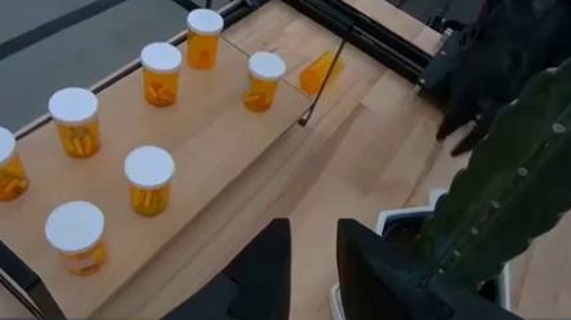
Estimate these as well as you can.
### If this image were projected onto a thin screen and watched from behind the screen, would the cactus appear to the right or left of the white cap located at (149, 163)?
left

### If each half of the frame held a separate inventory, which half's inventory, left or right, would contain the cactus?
right

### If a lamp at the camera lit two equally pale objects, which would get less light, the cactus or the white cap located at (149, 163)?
the white cap

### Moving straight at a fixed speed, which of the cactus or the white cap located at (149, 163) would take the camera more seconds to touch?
the white cap

